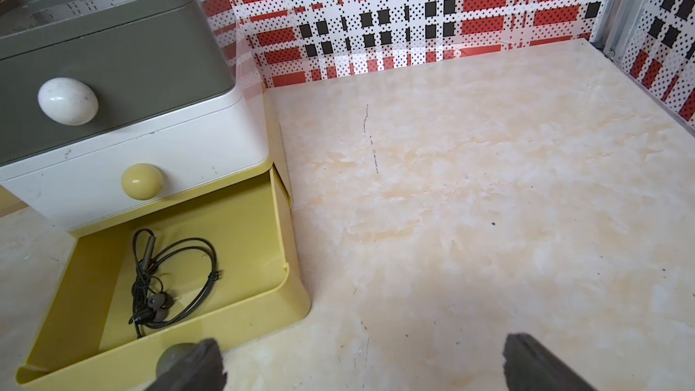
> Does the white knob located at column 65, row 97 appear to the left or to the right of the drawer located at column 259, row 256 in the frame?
left
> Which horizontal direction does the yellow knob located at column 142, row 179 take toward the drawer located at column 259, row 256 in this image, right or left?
right
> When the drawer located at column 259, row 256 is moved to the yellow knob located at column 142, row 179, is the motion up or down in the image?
up
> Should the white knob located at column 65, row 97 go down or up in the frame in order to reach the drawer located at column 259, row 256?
down
